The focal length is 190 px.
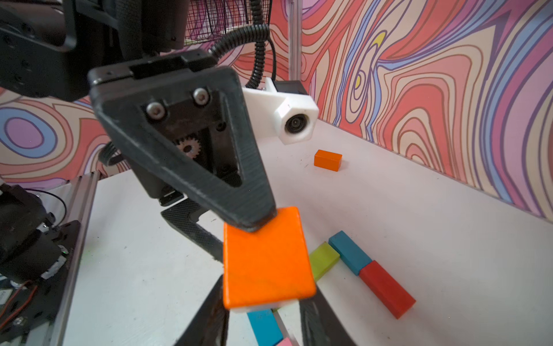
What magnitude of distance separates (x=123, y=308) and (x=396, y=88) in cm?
69.5

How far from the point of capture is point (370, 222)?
0.35 meters

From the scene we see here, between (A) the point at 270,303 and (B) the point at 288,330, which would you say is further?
(B) the point at 288,330

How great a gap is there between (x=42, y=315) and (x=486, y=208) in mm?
737

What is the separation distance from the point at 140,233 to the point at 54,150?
37.7 cm

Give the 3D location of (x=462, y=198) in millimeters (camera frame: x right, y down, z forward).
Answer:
(382, 47, 378)

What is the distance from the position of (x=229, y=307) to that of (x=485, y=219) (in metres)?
0.48

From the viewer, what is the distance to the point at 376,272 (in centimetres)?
27.2

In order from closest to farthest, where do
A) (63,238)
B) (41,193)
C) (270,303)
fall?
(270,303) < (63,238) < (41,193)

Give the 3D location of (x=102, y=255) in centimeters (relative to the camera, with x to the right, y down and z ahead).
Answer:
(-29.8, 13.9, 35.1)

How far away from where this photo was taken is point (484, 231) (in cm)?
32.2

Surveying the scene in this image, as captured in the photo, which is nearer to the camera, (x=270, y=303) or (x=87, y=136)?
(x=270, y=303)

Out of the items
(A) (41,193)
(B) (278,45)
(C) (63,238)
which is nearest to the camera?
(C) (63,238)

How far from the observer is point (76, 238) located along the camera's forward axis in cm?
38.0

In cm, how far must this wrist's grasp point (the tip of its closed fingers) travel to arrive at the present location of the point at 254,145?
6.3

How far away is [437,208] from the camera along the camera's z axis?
1.198ft

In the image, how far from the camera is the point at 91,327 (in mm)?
264

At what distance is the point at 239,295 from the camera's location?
0.07m

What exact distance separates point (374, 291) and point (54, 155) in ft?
2.55

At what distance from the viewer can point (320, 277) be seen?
28.7 cm

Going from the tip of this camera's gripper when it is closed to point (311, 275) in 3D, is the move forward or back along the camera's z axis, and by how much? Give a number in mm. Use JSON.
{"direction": "back", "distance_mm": 26}

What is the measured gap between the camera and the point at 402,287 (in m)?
0.25

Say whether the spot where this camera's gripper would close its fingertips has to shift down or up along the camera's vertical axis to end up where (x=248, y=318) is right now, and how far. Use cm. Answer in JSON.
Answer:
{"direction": "down", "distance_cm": 12.0}

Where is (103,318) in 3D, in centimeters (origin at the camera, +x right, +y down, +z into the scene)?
(-23.1, 19.1, 27.2)

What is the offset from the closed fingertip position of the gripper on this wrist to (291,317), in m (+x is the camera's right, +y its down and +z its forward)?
(0.031, 0.126, 0.157)

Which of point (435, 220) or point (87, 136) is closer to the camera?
point (435, 220)

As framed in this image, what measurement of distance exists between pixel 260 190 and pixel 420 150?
566 millimetres
